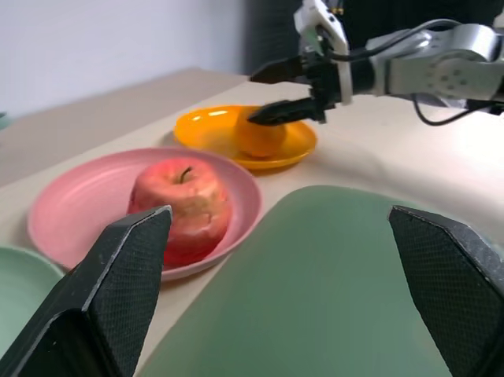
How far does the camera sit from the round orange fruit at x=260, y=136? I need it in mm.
389 mm
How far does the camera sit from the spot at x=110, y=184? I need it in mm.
337 mm
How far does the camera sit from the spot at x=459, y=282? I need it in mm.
67 mm
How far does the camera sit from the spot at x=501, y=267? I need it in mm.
62 mm
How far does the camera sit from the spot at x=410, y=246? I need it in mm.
89 mm
